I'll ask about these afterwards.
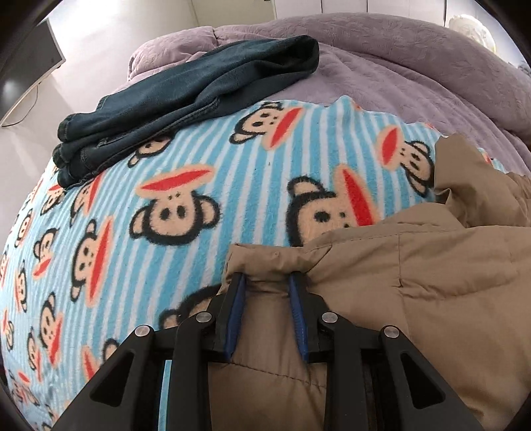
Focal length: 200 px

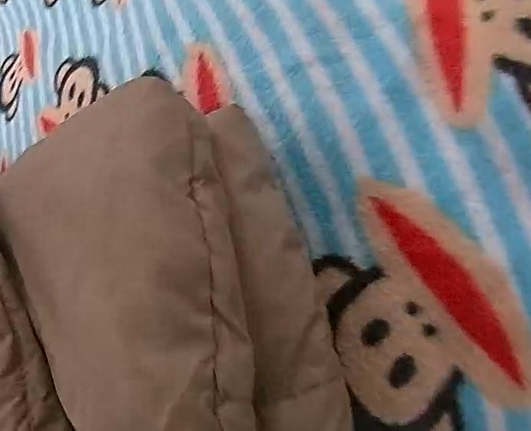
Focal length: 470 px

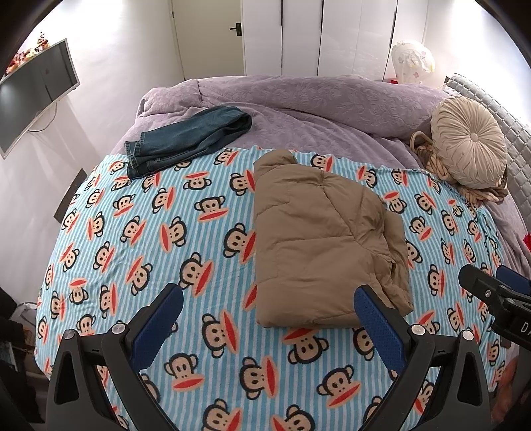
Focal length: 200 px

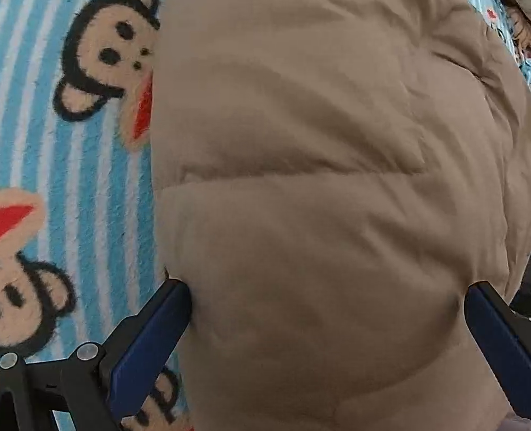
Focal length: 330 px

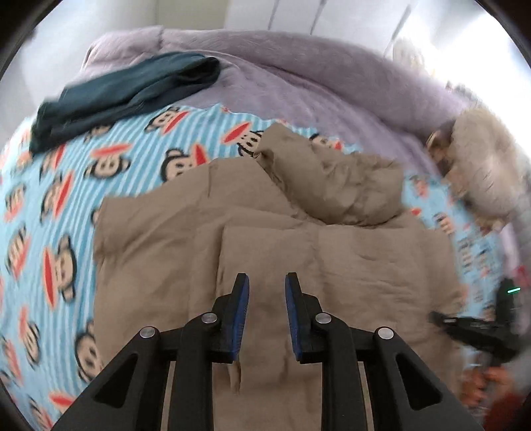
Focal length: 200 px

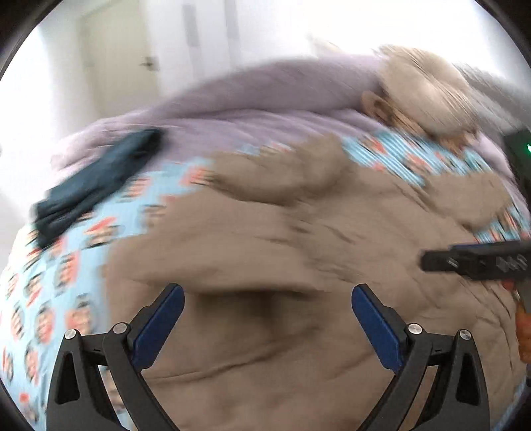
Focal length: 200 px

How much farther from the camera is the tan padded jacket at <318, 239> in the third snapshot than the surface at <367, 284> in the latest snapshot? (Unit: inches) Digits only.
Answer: 4.8
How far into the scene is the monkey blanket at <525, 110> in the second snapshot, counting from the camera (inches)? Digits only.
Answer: 4.4
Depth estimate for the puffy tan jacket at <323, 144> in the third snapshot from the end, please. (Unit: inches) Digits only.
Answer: 3.6
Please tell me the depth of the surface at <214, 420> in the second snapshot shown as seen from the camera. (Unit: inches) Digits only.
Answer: 3.9
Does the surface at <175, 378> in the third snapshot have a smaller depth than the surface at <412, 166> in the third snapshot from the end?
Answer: No.
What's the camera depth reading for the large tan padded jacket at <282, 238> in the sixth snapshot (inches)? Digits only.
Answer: 9.7
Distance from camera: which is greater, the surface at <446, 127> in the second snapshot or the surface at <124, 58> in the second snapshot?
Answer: surface at <124, 58> in the second snapshot
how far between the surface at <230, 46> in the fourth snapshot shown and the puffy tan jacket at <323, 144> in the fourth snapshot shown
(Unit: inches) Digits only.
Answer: 1.7
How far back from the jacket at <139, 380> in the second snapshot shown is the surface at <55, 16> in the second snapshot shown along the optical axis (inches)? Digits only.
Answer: 6.8
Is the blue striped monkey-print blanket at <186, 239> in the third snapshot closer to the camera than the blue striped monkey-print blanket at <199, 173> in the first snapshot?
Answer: No.
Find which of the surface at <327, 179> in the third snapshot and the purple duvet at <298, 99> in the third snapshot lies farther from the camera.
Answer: purple duvet at <298, 99> in the third snapshot
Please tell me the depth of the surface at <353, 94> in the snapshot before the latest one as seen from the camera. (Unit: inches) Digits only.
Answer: 18.1
